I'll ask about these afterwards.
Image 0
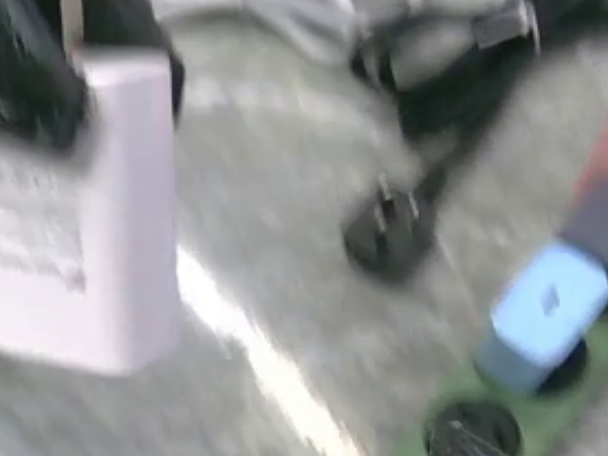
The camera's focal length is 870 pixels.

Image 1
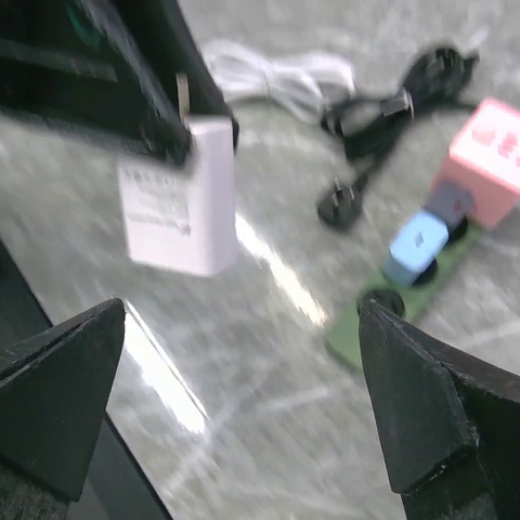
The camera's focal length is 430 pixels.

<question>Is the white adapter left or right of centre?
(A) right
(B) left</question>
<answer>B</answer>
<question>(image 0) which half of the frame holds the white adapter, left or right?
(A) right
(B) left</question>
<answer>B</answer>
